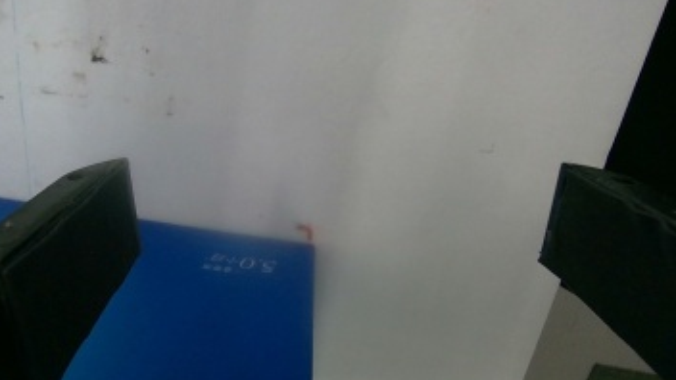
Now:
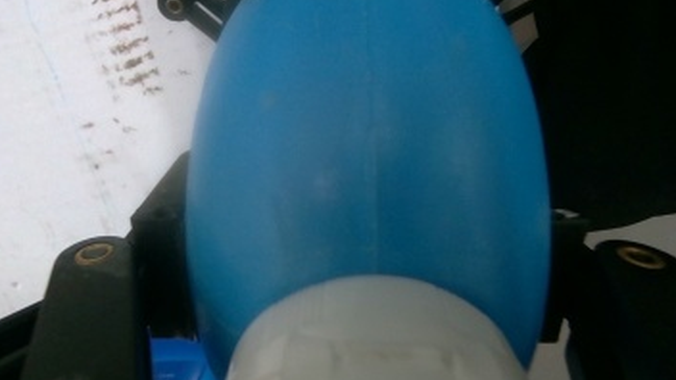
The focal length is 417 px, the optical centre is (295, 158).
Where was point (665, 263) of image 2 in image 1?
on the gripper
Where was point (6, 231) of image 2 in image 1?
out of view
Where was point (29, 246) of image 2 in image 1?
out of view
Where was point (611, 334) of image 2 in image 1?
on the gripper
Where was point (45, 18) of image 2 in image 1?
out of view
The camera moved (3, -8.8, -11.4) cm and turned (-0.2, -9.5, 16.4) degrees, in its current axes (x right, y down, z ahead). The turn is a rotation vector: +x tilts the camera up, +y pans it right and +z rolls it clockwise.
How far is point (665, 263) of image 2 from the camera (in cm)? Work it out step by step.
Same point in image 1: it moves with the camera, so can't triangulate
Depth by eye ≈ 6.9 cm
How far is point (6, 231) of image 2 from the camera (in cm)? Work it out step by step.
Same point in image 1: out of view, so can't triangulate
Depth by eye ≈ 34.0 cm
